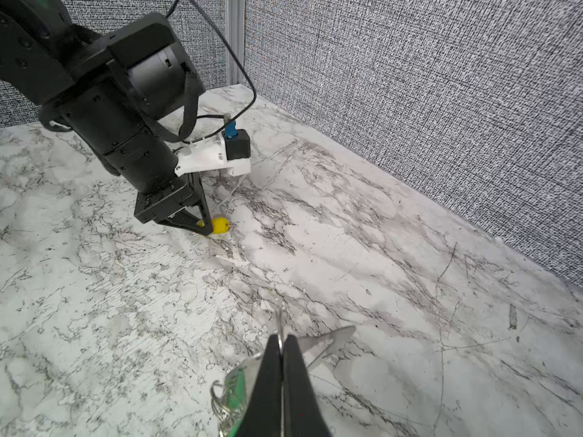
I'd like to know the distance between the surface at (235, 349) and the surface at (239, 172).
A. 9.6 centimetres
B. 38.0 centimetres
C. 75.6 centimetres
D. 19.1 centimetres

D. 19.1 centimetres

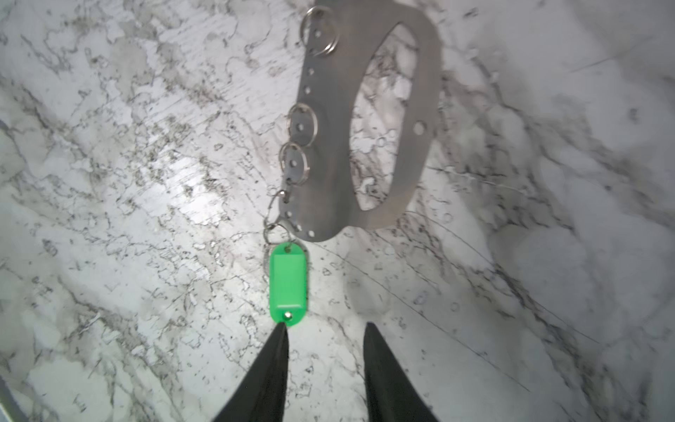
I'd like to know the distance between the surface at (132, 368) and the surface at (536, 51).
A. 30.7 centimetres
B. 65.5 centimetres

A. 30.7 centimetres

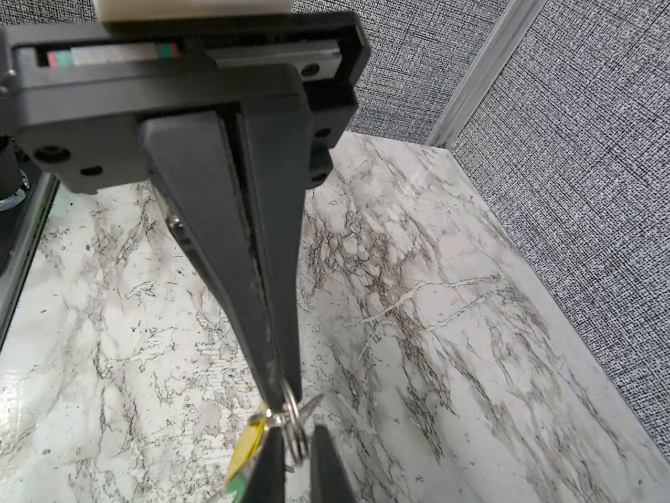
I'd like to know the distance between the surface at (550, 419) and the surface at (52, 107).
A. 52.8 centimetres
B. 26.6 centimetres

A. 52.8 centimetres

